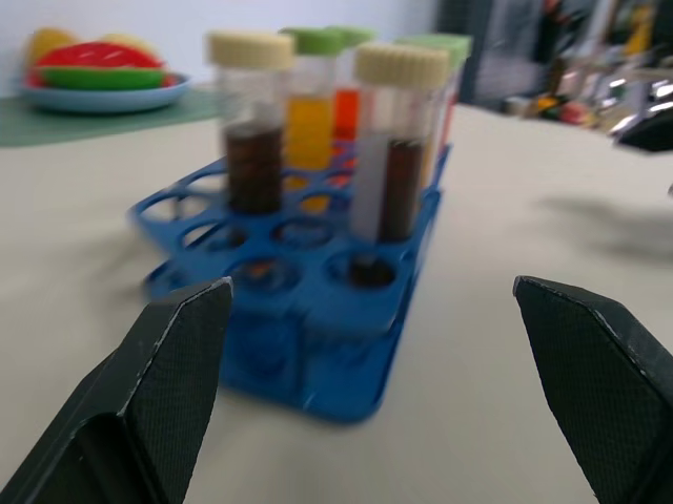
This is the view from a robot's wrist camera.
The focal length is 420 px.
1. Using depth, how far is the spot at pixel x=424, y=267 from the spot at pixel x=188, y=471 in mm?
197
2. The spot at pixel x=392, y=89 or the spot at pixel x=238, y=224, farther from camera?
spot at pixel x=238, y=224
3. How much distance separates the camera from the spot at pixel x=317, y=411 in mm?
152
4. how far is it the spot at pixel x=238, y=224 to the spot at pixel x=553, y=328
(in mm)
136
5. How far back from the lens is the spot at pixel x=188, y=471 in mm?
73
6. dist the spot at pixel x=392, y=89 to the spot at pixel x=317, y=411 in mm?
124
7. distance from camera to the spot at pixel x=424, y=267 in mm?
251
